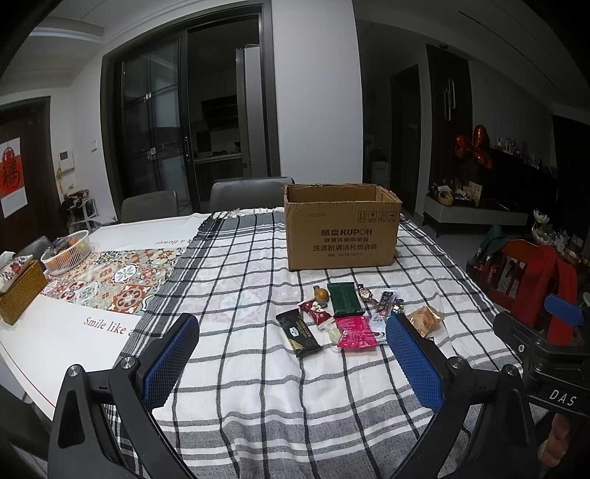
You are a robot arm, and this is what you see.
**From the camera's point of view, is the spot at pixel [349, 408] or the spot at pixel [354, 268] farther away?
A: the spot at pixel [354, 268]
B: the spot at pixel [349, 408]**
A

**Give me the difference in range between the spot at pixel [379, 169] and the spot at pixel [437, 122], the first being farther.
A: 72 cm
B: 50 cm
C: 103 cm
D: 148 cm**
D

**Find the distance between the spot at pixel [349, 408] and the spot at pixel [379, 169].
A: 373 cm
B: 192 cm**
A

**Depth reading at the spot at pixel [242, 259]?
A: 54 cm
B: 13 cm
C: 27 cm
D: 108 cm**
A

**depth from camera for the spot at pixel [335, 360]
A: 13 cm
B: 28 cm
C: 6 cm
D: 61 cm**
B

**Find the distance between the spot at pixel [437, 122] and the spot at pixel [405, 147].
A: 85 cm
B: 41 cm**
A

